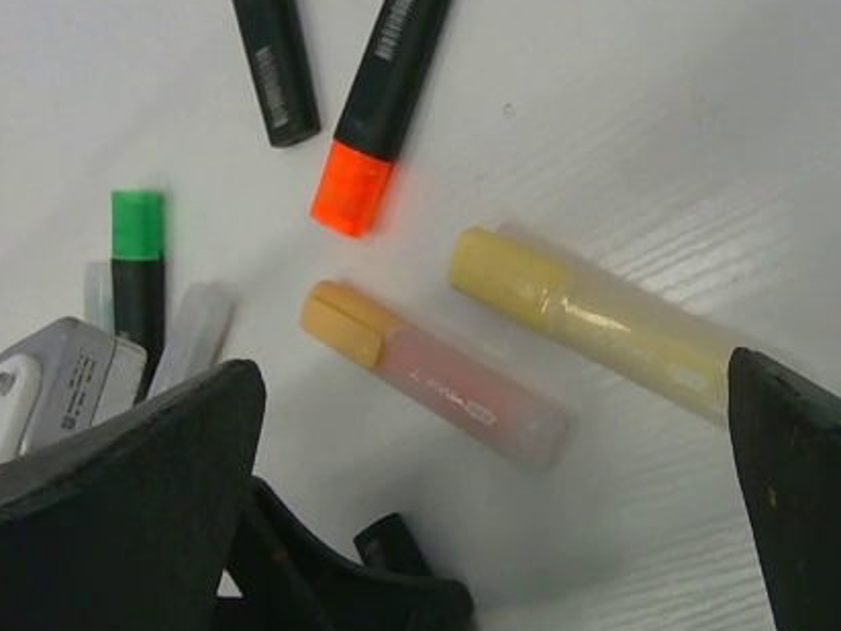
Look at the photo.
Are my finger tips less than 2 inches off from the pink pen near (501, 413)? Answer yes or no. No
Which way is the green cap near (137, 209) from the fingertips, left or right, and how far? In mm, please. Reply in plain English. The side offset from the fingertips to the green cap near (137, 209) works out to 170 millimeters to the left.
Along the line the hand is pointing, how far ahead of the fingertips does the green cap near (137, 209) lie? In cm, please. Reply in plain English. The gripper's remaining advance to be level with the green cap near (137, 209) is 17.9 centimeters.
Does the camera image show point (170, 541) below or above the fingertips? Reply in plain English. Point (170, 541) appears below the fingertips in the camera image.
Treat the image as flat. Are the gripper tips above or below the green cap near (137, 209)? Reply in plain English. The gripper tips appear below the green cap near (137, 209) in the image.
